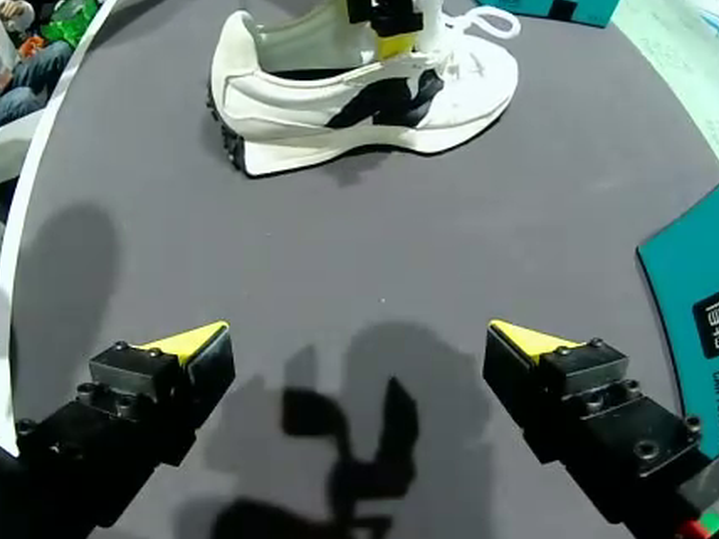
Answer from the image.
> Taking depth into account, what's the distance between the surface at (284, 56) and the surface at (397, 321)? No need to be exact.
About 23 centimetres.
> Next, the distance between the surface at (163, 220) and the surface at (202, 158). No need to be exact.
About 7 centimetres.
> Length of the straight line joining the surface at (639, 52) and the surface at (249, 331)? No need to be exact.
About 78 centimetres.
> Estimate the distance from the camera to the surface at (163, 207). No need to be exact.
About 27 centimetres.
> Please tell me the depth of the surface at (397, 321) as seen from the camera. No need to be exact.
About 25 centimetres.
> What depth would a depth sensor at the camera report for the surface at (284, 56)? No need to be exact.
About 25 centimetres.
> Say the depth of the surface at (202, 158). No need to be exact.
About 29 centimetres.
